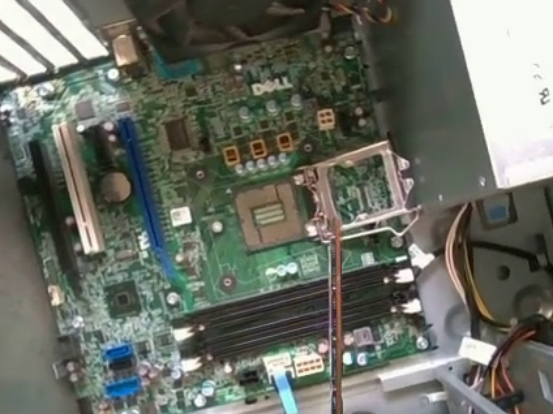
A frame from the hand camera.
Operator: Any idea how wide the CPU socket is?
a. 1.5 inches
b. 2.3 inches
Robot: a
Operator: Let me know the depth of the CPU socket.
a. 54.2 inches
b. 27.3 inches
c. 6.9 inches
d. 13.7 inches
Robot: d
